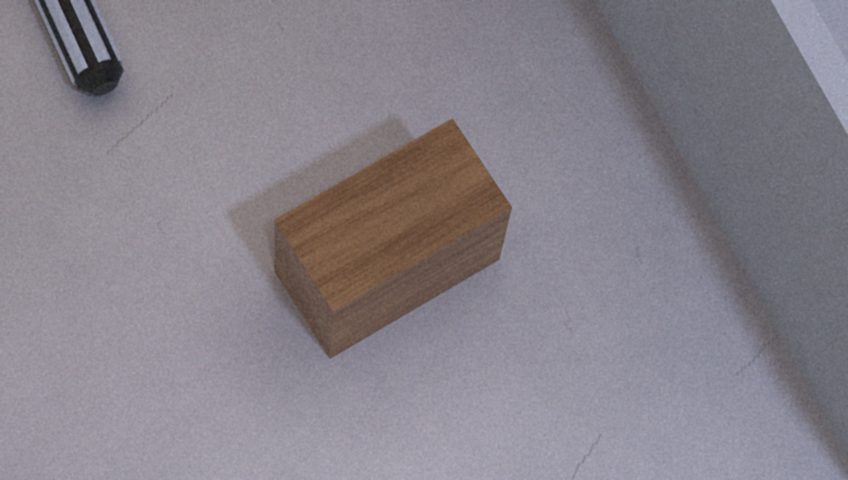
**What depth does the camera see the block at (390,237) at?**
Maybe 26.9 inches.

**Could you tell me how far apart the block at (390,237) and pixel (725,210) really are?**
~3.8 inches

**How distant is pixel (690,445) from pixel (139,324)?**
5.8 inches or so.

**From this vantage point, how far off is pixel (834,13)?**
Its depth is about 29.6 inches.

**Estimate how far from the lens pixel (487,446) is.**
That's 28.0 inches.

